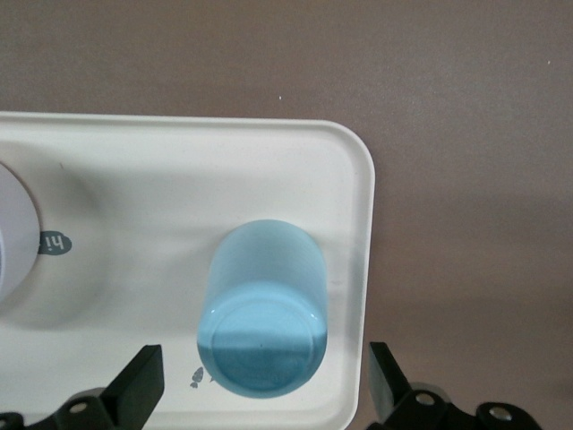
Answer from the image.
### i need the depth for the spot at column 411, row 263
23.0 cm

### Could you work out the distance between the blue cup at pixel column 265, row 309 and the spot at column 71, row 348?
17.2 cm

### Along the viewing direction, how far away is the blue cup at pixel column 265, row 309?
13.8 cm

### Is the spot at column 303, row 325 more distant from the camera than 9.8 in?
no

